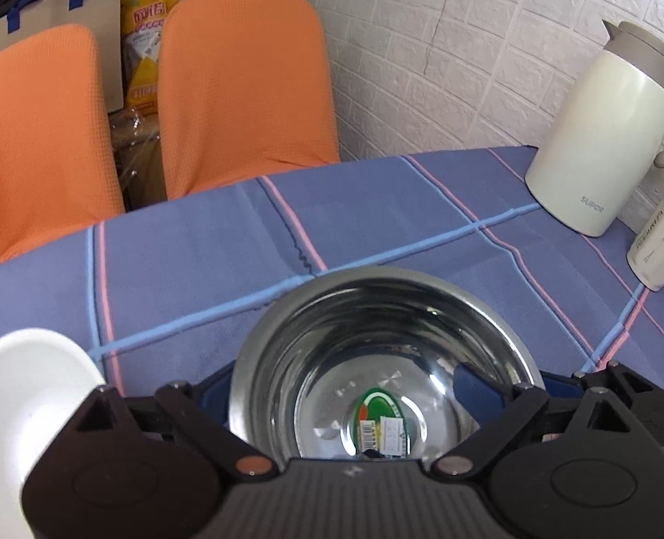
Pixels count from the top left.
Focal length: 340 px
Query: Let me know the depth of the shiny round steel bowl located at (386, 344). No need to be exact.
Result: 15 centimeters
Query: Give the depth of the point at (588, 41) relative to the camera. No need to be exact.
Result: 30 centimeters
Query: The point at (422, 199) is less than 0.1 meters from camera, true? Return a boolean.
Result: false
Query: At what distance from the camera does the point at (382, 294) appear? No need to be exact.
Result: 15 centimeters
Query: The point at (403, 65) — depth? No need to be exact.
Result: 64 centimeters
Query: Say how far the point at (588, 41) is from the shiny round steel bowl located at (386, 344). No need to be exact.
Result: 52 centimeters
